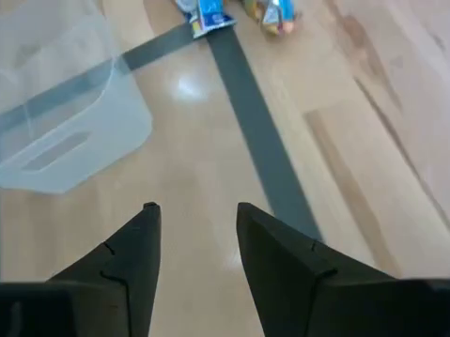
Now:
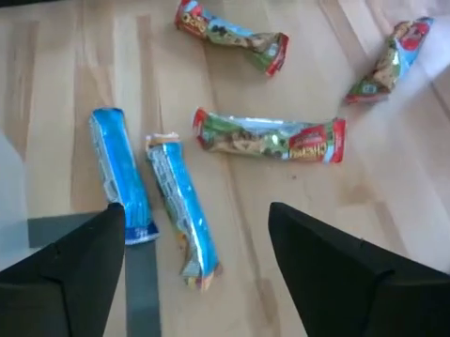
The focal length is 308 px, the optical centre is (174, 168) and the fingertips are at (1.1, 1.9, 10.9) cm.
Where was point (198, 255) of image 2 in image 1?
[274, 1]
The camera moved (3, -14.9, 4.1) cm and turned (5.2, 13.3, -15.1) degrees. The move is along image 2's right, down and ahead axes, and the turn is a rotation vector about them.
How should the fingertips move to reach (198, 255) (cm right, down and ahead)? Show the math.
Match in image 1: (274, 1)
Lens distortion: small
Without the rotation = (274, 1) rotated by (-5.2, -13.3, 15.1) degrees = (230, 63)
Parallax in y = 63 − 255 = -192 px
Pixels from centre = 63 − 168 = -105 px
Depth = (focal length × move down − pixels from centre × move ahead) / parallax = (308 × (-14.9) − (-105) × 4.1) / (-192) = (-4589.2 − (-430.5)) / (-192) = -4158.7 / (-192) = 21.7 cm
Right of the camera = (x − centre x) × depth / focal length = (198 − 174) × 21.7 / 308 = 1.7 cm
Down from the camera = (y − centre y) × depth / focal length = (255 − 168) × 21.7 / 308 = 6.1 cm
From the fingertips = (right, down, depth) − fingertips = (1.7, 6.1, 21.7) − (1.1, 1.9, 10.9) = (0.6, 4.2, 10.8) cm
If I closed now, would that point be between the fingertips? no
